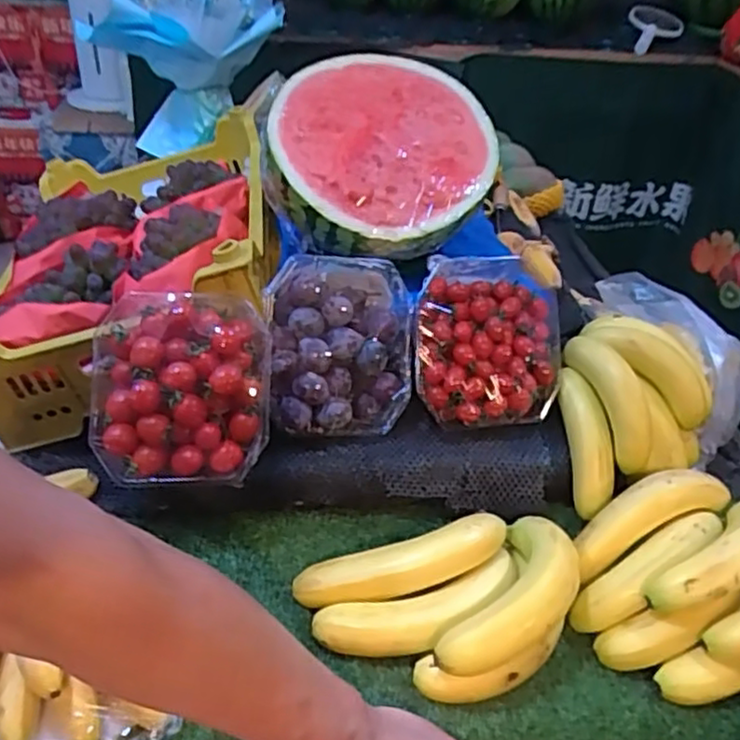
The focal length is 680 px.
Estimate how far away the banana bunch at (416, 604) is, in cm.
51.6
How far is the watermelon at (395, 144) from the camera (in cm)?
67.0
